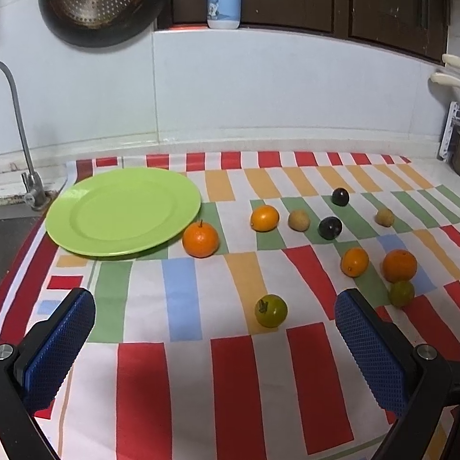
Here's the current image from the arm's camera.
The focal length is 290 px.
the green tomato near (x=269, y=310), width
(A) 5 cm (B) 3 cm
(B) 3 cm
How far does the camera sit from the green tomato near (x=269, y=310)?
(A) 46 cm (B) 89 cm (C) 24 cm
(C) 24 cm
